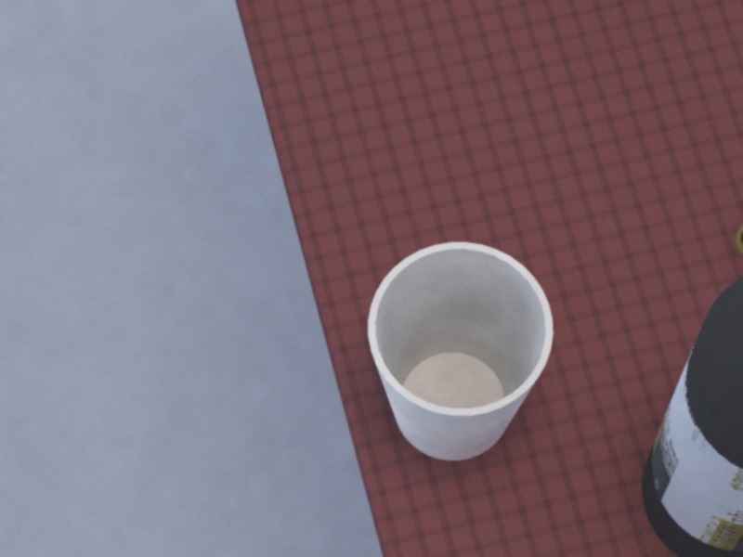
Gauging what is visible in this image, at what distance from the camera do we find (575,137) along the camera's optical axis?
1.045 meters

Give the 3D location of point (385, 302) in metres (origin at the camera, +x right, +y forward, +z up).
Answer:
(0.006, 0.913, -0.010)

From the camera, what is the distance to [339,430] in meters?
1.825

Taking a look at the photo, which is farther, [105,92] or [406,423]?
[105,92]

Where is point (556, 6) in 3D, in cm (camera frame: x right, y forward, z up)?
(9.2, 107.1, 13.6)

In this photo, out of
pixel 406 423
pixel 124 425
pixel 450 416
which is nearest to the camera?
pixel 450 416

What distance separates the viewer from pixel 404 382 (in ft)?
3.263

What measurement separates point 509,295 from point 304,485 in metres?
0.900

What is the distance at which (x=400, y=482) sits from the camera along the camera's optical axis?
982 mm

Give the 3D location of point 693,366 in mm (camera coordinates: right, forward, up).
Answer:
(123, 821, -34)

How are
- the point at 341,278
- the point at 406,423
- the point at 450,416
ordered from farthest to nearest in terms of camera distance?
1. the point at 341,278
2. the point at 406,423
3. the point at 450,416

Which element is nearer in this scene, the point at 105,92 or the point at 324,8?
the point at 324,8

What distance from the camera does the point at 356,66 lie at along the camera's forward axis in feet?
3.475

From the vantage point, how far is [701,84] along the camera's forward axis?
1055 millimetres

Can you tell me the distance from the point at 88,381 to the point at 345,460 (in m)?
0.231

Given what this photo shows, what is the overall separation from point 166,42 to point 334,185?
3.134 ft

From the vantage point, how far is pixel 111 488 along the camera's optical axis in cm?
180.6

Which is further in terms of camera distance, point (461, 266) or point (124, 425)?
point (124, 425)

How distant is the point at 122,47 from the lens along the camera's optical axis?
77.10 inches

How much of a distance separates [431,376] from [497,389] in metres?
0.031

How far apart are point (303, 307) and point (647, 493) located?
3.033ft

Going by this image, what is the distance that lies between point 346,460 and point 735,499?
969 mm

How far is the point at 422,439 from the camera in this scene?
0.956 metres
